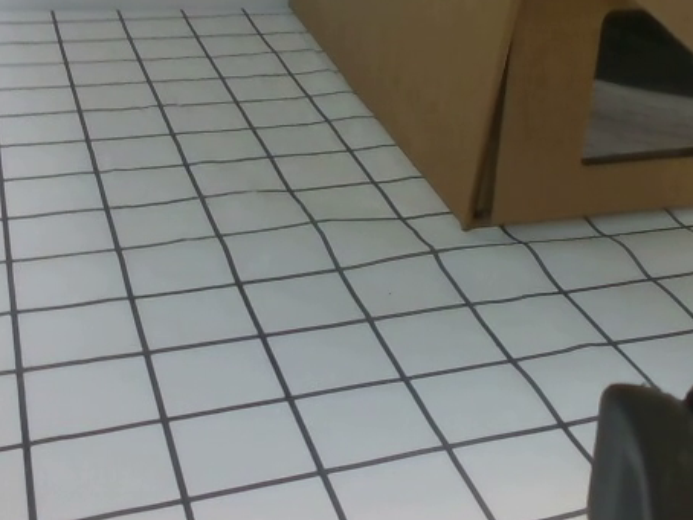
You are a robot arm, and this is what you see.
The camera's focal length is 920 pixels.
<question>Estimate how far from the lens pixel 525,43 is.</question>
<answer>0.413 m</answer>
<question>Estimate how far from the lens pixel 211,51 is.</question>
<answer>0.634 m</answer>
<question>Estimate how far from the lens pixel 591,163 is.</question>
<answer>0.465 m</answer>
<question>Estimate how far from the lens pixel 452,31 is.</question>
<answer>0.452 m</answer>
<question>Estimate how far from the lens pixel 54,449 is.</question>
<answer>0.316 m</answer>
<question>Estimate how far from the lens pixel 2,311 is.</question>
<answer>0.375 m</answer>
